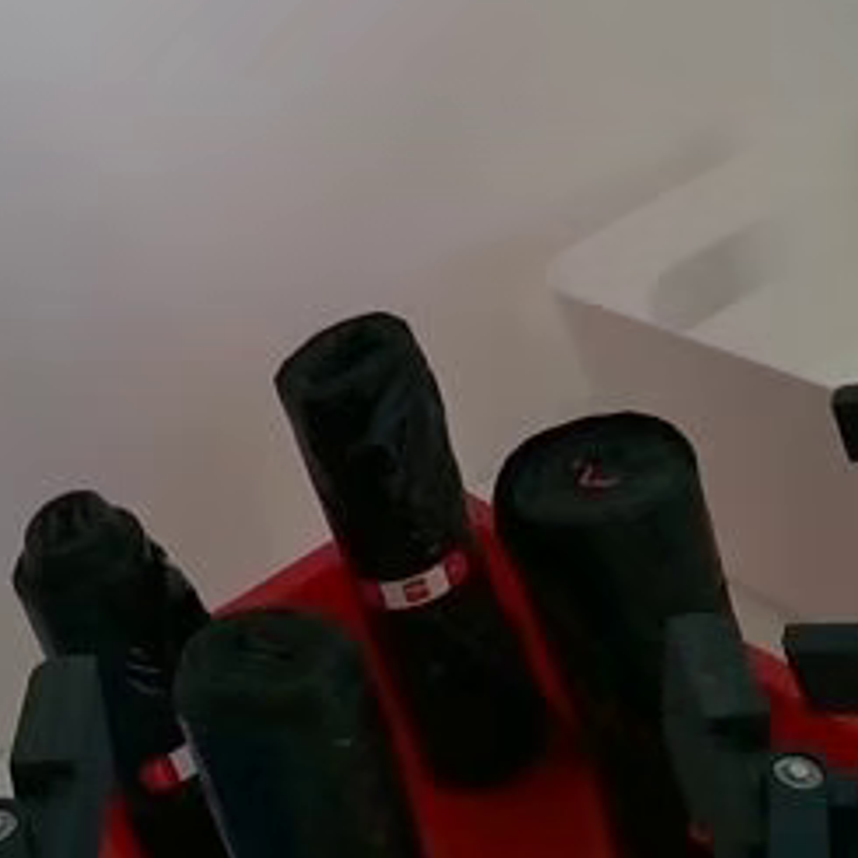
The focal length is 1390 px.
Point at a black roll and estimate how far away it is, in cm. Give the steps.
Position in the image: (271, 688)
Edges: (223, 828), (395, 767)
Size in pixels = sqrt((395 - 223)^2 + (828 - 767)^2) = 182 px
Actual size ≈ 3.7 cm
Depth = focal length * actual size / size in pixels = 1390 * 3.7 / 182 = 28.3 cm
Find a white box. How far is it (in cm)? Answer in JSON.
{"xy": [824, 264], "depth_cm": 60.7}
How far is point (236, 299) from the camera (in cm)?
55.6
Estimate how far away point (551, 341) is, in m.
0.638
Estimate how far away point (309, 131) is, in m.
0.559
